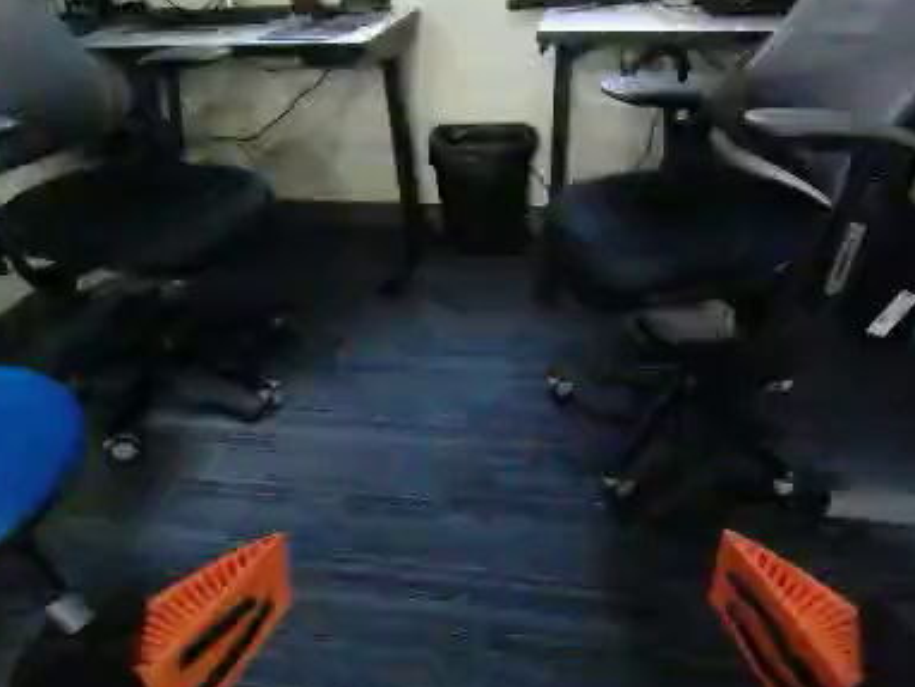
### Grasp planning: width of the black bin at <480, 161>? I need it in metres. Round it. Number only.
0.31

